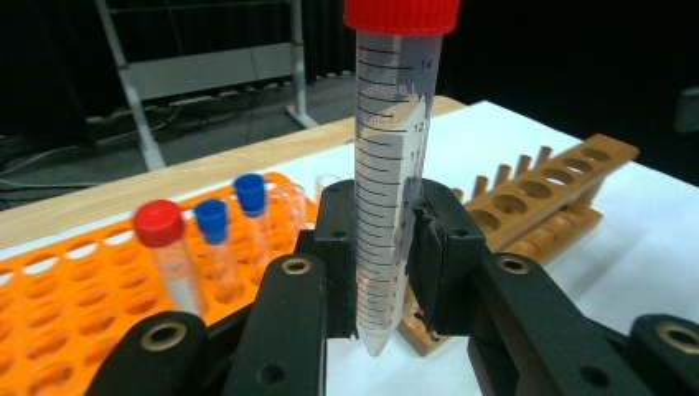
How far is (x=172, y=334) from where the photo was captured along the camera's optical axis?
2.41 inches

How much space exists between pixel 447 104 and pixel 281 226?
18.47 inches

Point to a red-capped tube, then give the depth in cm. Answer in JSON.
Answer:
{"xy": [168, 254], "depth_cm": 16.2}

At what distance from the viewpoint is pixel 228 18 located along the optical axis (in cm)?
182.6

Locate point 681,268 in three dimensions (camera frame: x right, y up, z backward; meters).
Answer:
(0.289, -0.060, -0.309)

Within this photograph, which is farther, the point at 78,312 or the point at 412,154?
the point at 78,312

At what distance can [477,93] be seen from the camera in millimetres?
1274

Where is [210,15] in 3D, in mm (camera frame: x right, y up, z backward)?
(-692, 909, -1765)

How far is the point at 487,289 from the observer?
68 millimetres

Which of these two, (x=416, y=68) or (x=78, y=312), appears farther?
(x=78, y=312)

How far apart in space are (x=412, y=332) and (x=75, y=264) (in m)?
0.222

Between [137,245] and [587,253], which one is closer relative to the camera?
[137,245]

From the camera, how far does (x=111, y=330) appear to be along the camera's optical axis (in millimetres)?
191

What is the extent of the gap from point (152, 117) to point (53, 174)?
1.782 feet

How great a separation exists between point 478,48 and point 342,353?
1234mm

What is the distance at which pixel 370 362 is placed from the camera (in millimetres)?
233

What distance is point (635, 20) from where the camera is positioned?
0.808m

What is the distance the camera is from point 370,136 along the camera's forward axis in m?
0.072
